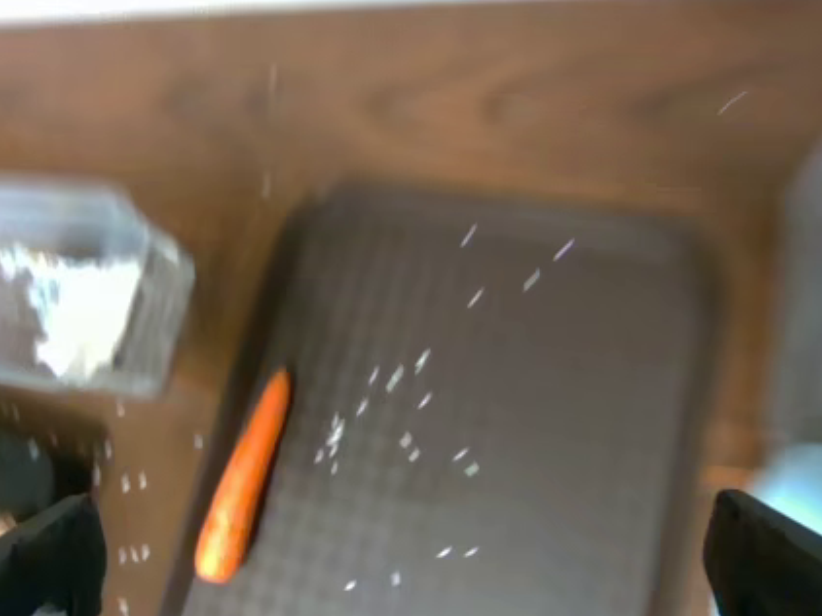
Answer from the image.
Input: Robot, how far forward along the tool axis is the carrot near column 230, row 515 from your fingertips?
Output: Approx. 23.7cm.
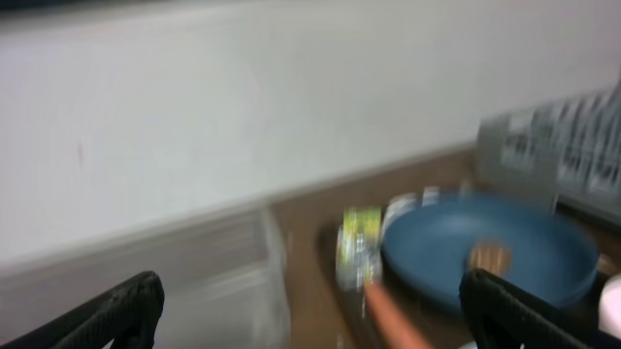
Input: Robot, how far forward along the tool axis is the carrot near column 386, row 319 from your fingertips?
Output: Approx. 13.5cm.
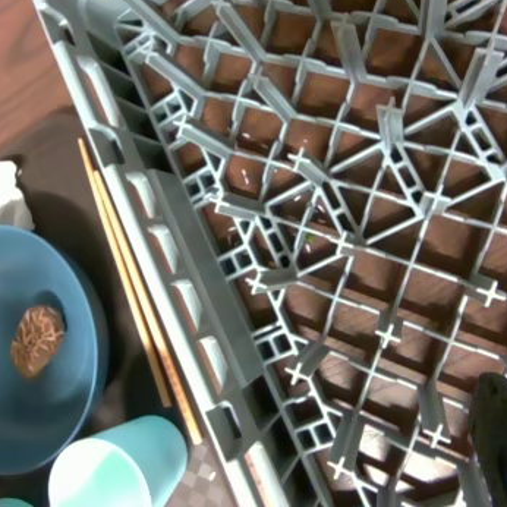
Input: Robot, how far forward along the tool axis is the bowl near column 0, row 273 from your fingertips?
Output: Approx. 31.1cm.
